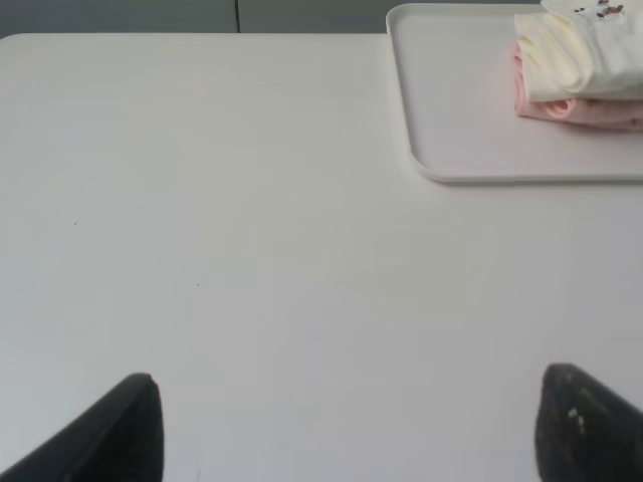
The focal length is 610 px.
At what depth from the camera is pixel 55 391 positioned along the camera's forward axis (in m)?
0.376

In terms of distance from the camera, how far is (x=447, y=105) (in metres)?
0.577

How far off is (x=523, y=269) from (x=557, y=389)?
365 millimetres

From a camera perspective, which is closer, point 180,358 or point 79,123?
point 180,358

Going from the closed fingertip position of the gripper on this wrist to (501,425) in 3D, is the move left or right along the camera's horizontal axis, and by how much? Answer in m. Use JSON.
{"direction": "right", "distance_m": 0.106}

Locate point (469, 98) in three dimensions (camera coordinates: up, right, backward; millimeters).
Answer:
(140, 137, -586)

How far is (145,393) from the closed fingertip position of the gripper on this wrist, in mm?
39

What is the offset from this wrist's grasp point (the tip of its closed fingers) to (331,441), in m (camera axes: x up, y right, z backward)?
(-0.088, -0.001, -0.245)

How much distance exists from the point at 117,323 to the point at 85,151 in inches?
6.77

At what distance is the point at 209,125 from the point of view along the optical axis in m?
0.536

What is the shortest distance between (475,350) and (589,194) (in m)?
0.195

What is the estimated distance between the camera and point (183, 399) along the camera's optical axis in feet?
1.242

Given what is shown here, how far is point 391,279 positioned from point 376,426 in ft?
0.369

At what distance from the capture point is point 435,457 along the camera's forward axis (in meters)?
0.368

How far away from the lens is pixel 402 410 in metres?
0.385

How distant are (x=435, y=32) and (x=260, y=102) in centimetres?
21.9

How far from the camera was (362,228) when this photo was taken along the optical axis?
0.476 metres

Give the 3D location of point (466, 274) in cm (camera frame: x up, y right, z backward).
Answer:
(-2.2, 10.4, -45.5)

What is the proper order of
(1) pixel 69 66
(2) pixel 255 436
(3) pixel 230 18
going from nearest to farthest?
(2) pixel 255 436 → (1) pixel 69 66 → (3) pixel 230 18

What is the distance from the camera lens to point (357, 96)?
1.891 ft

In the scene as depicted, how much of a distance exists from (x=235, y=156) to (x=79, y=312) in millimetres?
182

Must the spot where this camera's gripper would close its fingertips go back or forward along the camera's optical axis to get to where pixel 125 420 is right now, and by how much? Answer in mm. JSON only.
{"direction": "back", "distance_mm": 22}

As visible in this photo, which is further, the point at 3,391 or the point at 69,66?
the point at 69,66

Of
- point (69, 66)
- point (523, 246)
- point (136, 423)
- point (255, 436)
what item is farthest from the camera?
point (69, 66)

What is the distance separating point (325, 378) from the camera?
1.293 feet

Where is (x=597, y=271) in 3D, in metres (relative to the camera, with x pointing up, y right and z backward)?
(-0.020, 0.206, -0.467)

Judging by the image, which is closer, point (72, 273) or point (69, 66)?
point (72, 273)
